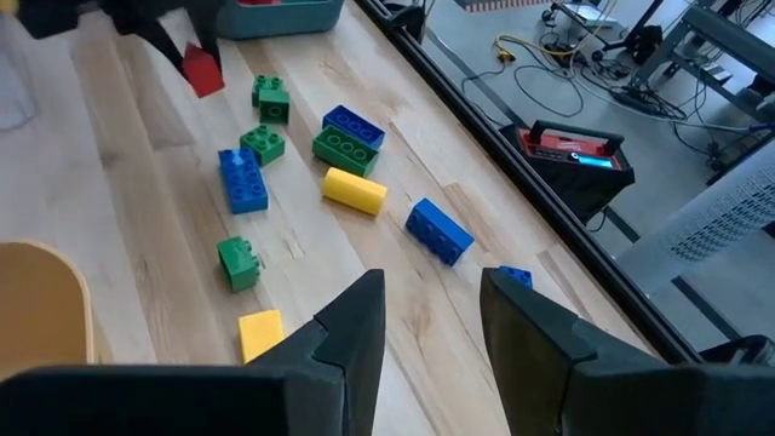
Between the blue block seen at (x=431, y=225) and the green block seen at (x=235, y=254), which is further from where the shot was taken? the blue block
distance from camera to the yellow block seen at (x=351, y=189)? 38 centimeters
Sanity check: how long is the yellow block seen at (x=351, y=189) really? 6 centimeters
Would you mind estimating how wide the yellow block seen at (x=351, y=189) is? 3 centimeters
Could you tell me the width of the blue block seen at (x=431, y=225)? 4 centimeters
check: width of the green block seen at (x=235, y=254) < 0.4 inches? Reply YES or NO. NO
